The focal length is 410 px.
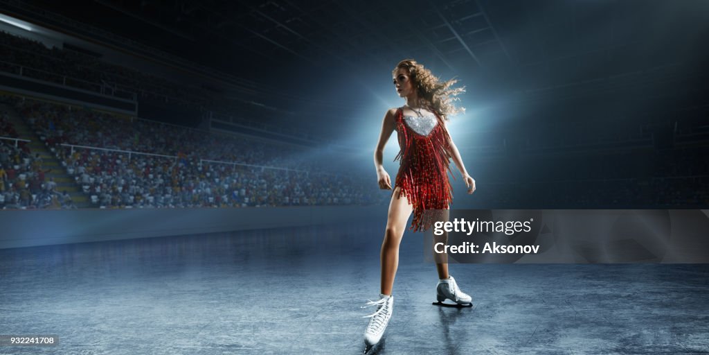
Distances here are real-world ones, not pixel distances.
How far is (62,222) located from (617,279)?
10.1 meters

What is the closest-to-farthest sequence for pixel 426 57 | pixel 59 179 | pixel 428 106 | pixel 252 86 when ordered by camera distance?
1. pixel 428 106
2. pixel 59 179
3. pixel 426 57
4. pixel 252 86

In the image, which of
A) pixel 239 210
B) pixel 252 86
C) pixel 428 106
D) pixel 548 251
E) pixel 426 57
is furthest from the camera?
pixel 252 86

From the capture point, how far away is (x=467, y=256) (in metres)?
5.82

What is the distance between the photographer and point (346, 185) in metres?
20.4

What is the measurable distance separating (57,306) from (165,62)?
15.1 metres

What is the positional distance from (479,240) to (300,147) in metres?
15.1

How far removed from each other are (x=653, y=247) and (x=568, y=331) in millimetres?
6220

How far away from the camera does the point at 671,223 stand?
12.6 metres

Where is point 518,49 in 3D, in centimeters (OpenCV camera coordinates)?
(586, -457, 1484)

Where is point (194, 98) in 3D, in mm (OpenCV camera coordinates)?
(-6728, -3328, 17406)

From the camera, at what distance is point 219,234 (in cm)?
1141

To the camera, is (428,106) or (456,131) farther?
(456,131)

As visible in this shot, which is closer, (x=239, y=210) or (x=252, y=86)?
(x=239, y=210)

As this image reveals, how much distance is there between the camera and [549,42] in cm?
1438

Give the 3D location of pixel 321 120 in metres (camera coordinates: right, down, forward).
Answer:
(-1.73, -3.01, 21.88)

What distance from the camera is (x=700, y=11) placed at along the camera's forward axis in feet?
38.5

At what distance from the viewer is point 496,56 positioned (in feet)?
51.3

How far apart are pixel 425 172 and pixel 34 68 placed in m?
15.3

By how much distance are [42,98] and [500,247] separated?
14.3m

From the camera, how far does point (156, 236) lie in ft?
35.3

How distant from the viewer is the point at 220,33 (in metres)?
13.0

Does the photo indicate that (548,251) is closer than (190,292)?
No
